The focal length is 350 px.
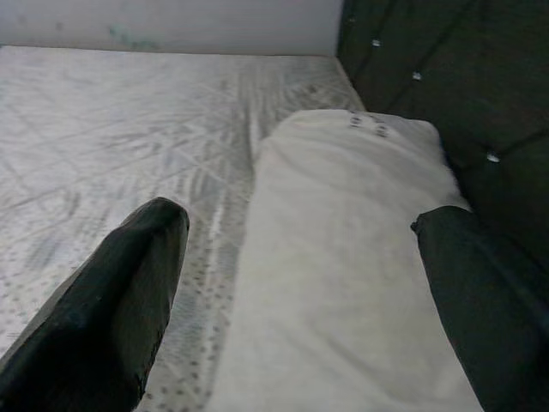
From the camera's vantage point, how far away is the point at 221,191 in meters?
0.72

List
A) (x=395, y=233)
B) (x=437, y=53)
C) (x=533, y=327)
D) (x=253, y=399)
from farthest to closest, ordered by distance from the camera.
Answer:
(x=437, y=53)
(x=395, y=233)
(x=253, y=399)
(x=533, y=327)

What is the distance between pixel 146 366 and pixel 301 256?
327 millimetres

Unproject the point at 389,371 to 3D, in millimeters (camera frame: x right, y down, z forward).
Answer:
(95, 141, 291)

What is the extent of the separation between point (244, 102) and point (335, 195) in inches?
26.23

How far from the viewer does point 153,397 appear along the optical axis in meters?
0.41

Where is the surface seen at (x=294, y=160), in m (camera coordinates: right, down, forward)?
(0.030, -0.066, 0.545)

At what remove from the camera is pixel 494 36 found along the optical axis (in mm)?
497

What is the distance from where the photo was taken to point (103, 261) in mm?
67

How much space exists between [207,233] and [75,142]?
0.46 m

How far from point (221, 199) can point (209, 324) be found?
0.891 feet

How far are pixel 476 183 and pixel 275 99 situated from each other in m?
0.66

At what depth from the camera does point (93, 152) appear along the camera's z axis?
801 millimetres

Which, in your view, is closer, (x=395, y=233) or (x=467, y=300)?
(x=467, y=300)

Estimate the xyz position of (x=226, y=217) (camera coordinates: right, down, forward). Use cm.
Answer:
(-9.2, 2.9, 66.1)

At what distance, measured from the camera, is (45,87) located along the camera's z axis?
1066 mm

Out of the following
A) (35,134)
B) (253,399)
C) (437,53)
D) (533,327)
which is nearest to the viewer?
(533,327)

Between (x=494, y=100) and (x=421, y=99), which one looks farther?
(x=421, y=99)

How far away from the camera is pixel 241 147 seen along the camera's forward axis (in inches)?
33.32

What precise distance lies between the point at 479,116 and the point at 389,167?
17.9 cm

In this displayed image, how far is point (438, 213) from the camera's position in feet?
0.31

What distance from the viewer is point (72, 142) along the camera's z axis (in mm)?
833

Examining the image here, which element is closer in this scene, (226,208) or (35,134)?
(226,208)
